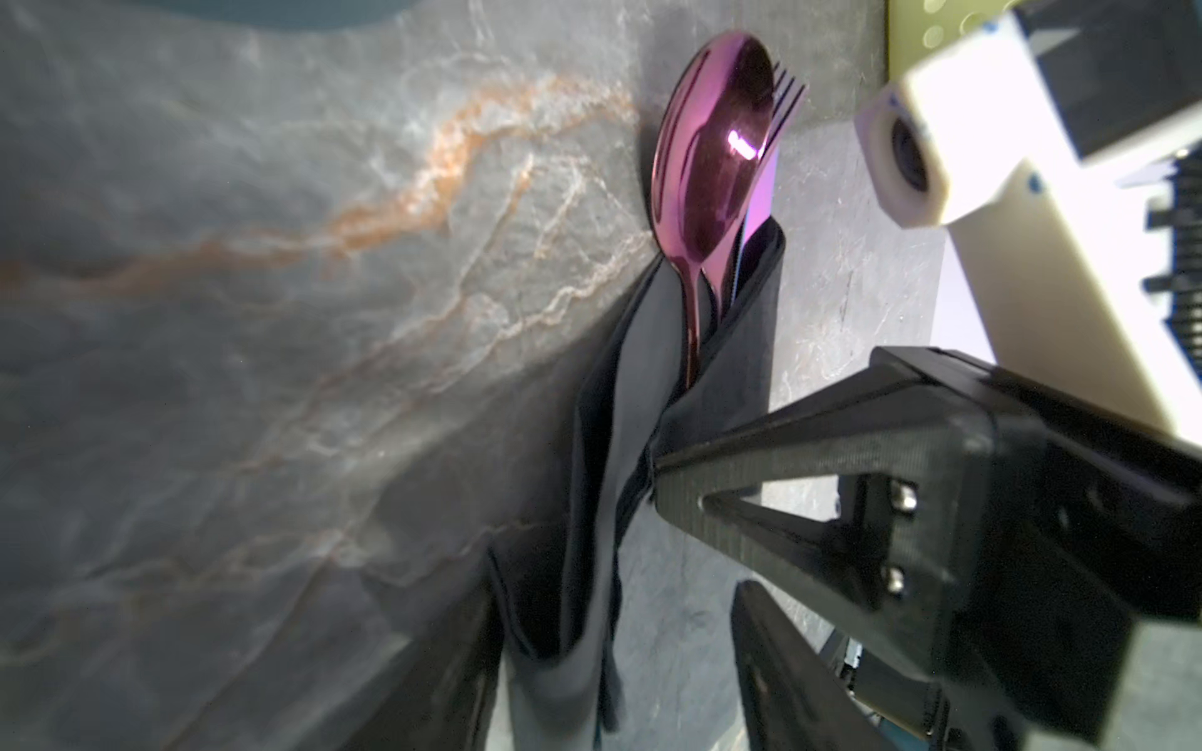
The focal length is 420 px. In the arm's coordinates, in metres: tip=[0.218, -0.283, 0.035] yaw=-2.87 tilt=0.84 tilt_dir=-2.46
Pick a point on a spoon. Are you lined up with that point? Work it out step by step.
Spoon: at (720, 107)
Spot straight below the gripper: (563, 584)
Error right in the picture: about 0.043 m
Error up in the picture: about 0.109 m
Picture right, in the arm's axes = (cos(yaw), sin(yaw)) = (cos(-2.87), sin(-2.87)) = (-0.963, -0.268)
Picture up, in the arm's axes = (-sin(yaw), cos(yaw)) = (0.268, -0.963)
Move = error right * picture right + error up * picture up = 0.043 * (-0.963, -0.268) + 0.109 * (0.268, -0.963) = (-0.012, -0.116) m
Goal = tip + move = (0.218, -0.283) + (-0.012, -0.116) = (0.206, -0.399) m
Length of the move = sqrt((-0.012)^2 + (-0.116)^2) = 0.117 m
Lined up (within 0.02 m)? 0.117 >= 0.02, so no
